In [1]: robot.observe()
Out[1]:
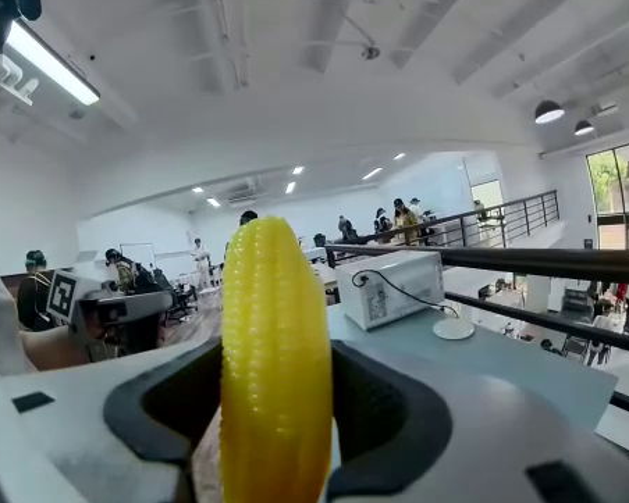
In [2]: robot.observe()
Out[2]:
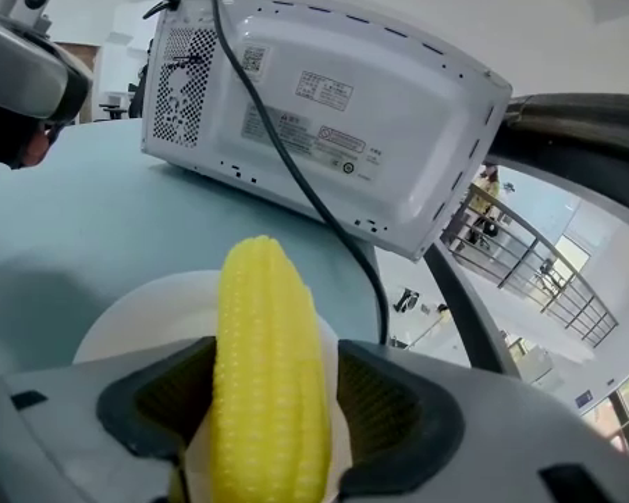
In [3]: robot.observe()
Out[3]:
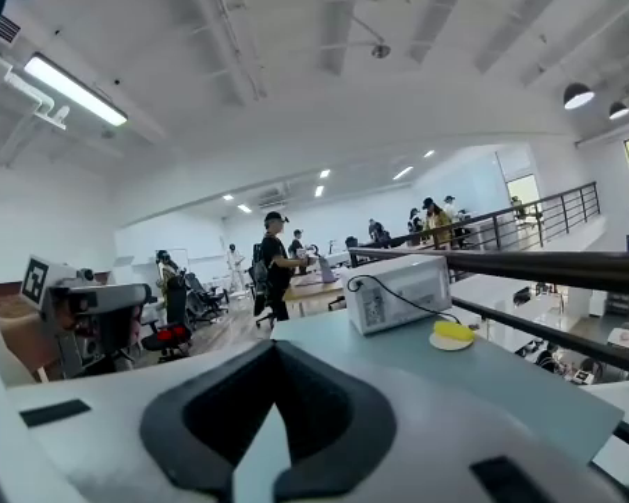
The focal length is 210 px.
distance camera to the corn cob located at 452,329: 0.68 metres.
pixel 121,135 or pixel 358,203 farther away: Pixel 358,203.
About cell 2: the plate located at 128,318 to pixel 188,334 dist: 0.04 metres.
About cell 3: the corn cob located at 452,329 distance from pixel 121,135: 3.96 metres.
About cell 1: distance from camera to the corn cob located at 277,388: 0.07 metres.
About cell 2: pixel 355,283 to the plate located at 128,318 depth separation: 0.13 metres.
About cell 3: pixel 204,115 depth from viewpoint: 2.43 metres.
